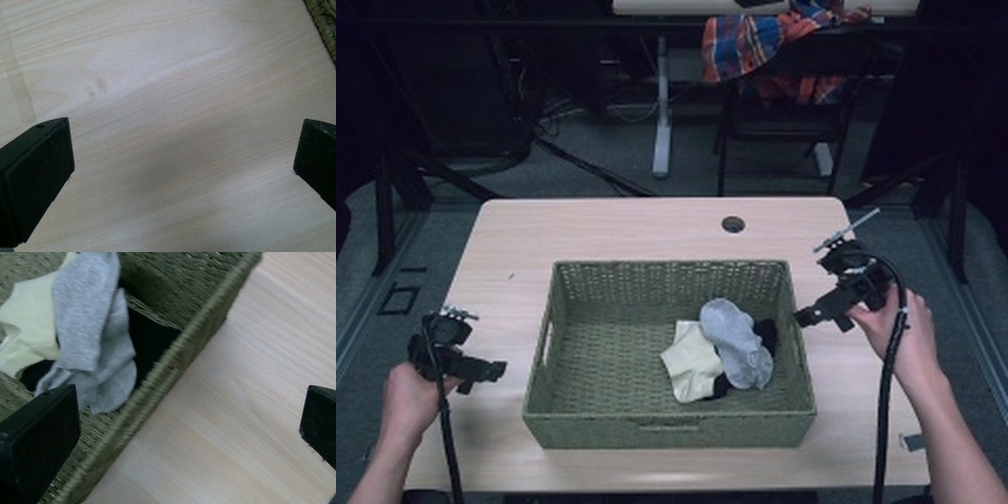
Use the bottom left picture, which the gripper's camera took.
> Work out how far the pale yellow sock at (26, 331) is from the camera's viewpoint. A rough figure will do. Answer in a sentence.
The estimated depth of the pale yellow sock at (26, 331) from the camera is 225 millimeters.
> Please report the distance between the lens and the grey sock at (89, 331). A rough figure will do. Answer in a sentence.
From the viewpoint of this photo, the grey sock at (89, 331) is 188 millimeters away.
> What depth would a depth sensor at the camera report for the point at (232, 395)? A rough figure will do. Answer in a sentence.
Along the camera's viewing axis, the point at (232, 395) is 241 millimeters out.
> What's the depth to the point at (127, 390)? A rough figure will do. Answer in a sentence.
From where the picture was taken, the point at (127, 390) is about 220 millimeters away.
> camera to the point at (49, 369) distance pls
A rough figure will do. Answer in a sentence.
From the lens, the point at (49, 369) is about 230 millimeters away.
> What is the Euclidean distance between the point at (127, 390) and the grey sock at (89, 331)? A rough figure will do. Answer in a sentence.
The 3D distance between the point at (127, 390) and the grey sock at (89, 331) comes to 65 millimeters.
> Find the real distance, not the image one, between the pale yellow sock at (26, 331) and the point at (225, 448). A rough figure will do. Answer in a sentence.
The straight-line distance between the pale yellow sock at (26, 331) and the point at (225, 448) is 233 millimeters.
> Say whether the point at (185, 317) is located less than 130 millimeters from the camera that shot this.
no
